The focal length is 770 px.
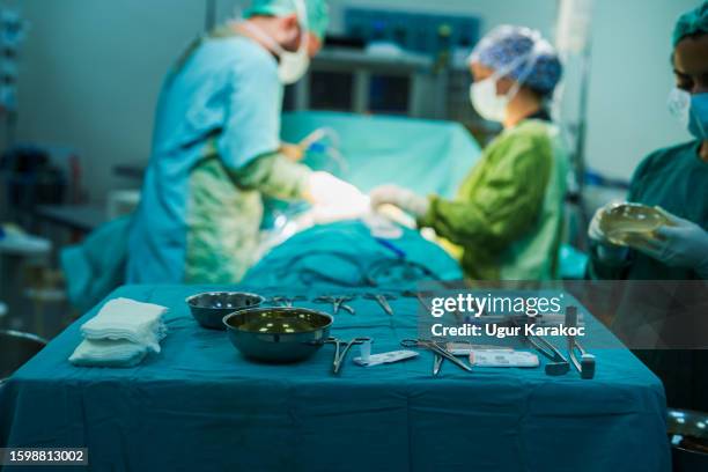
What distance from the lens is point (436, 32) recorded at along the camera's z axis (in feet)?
16.6

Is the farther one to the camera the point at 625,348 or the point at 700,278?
the point at 700,278

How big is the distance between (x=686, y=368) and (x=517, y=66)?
1.41m

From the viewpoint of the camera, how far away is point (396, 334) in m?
1.55

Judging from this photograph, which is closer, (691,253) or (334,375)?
(334,375)

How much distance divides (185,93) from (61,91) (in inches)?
117

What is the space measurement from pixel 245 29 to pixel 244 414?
2.19 metres

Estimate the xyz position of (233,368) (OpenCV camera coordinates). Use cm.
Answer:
(-21, 23, 133)

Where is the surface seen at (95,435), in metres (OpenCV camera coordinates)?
(-0.43, 0.33, 1.27)

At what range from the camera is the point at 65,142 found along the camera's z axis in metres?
5.54

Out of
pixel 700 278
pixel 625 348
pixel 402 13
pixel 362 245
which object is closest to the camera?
pixel 625 348

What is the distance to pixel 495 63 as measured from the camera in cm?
291

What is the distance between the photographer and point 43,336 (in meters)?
4.05

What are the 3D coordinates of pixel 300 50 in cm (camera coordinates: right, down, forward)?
(-23, -80, 331)

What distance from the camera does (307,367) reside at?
135 cm

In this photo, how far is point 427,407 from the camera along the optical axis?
128cm

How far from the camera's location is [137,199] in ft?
13.8

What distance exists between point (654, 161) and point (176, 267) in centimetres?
177

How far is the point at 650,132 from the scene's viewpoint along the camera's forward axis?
12.1ft

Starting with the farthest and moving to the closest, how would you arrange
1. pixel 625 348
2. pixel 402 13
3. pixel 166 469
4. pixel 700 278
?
pixel 402 13, pixel 700 278, pixel 625 348, pixel 166 469

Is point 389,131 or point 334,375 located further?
point 389,131

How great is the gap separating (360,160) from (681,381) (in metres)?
2.46

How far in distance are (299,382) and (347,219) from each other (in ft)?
5.51
